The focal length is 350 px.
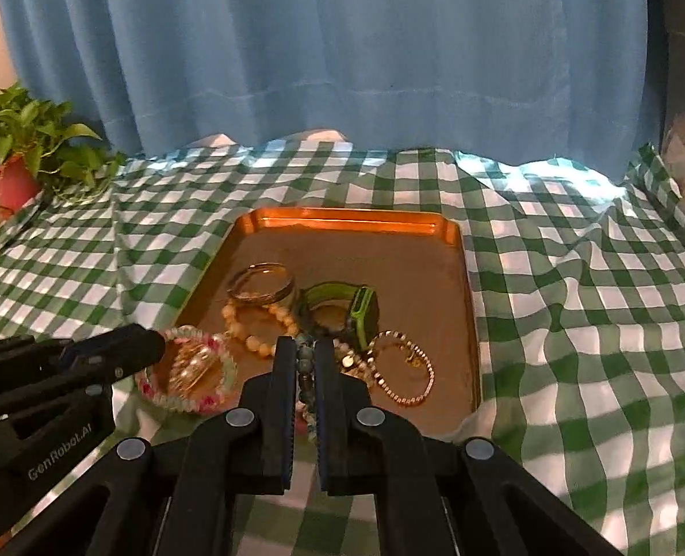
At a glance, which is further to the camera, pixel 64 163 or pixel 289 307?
pixel 64 163

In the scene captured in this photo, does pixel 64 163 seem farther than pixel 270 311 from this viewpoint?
Yes

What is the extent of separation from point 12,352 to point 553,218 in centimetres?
51.3

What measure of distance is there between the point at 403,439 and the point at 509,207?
15.30 inches

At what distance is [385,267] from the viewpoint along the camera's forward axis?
0.344 metres

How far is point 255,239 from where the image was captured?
1.282 ft

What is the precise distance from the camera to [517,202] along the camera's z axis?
0.408 metres

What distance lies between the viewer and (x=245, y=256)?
0.369 metres

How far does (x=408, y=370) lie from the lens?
0.253 m

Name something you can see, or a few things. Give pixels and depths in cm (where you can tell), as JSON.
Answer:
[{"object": "fine metal-bead bracelet", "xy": [402, 369]}, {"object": "grey-green beaded bracelet", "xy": [305, 355]}, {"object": "red pot", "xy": [12, 185], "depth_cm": 43.0}]

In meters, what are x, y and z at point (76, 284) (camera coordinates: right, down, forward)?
(-0.328, 0.013, 0.350)

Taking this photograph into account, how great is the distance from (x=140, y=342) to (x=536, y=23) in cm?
51.1

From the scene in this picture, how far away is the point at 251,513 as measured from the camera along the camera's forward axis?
0.179m

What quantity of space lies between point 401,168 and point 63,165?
63.6 cm

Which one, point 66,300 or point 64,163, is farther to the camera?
point 64,163

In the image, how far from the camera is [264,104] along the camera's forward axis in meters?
0.505

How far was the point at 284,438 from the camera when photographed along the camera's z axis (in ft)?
0.244

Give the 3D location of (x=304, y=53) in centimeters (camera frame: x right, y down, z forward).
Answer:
(-5.1, -34.4, 46.4)
